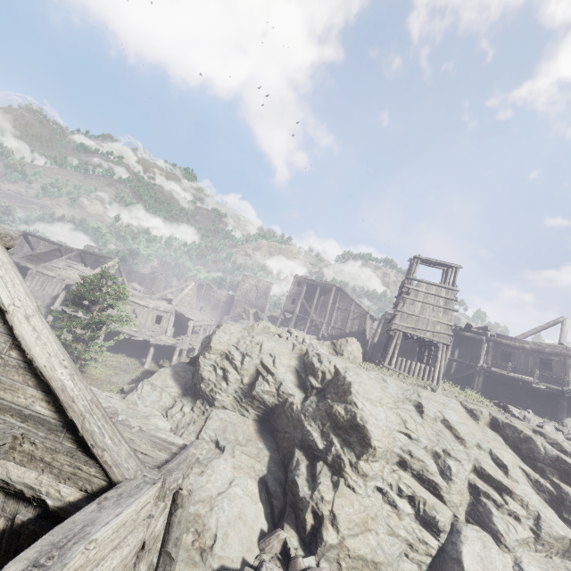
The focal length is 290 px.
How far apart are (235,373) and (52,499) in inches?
398

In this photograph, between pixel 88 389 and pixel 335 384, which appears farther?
pixel 335 384

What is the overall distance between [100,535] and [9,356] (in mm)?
3321

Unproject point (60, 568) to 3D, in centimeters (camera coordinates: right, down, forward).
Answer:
(-194, 244, 246)

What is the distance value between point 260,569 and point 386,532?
4164 millimetres

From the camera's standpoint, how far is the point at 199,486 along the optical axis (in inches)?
368

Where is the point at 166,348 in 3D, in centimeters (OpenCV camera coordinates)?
(-1197, 632, 2869)

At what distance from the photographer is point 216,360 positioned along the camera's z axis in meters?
14.6

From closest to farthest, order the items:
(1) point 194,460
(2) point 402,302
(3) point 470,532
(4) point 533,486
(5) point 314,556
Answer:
1. (1) point 194,460
2. (5) point 314,556
3. (3) point 470,532
4. (4) point 533,486
5. (2) point 402,302

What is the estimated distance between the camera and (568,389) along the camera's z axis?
18.2 metres

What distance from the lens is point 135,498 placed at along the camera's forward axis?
11.8ft

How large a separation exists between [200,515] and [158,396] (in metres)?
7.45

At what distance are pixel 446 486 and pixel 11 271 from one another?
13587 millimetres

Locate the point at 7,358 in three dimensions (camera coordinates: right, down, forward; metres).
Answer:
(-4.44, 1.16, 4.56)

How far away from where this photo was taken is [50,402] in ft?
14.4

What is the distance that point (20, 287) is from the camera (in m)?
4.89

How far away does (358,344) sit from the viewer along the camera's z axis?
63.3ft

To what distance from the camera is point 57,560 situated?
2.50 meters

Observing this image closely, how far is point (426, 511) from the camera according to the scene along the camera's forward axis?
951 cm

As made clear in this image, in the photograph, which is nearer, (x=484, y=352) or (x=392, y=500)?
(x=392, y=500)

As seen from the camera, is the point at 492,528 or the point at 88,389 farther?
the point at 492,528

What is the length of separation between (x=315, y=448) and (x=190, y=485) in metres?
5.76

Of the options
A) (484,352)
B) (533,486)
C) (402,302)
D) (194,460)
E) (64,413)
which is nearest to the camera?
(64,413)
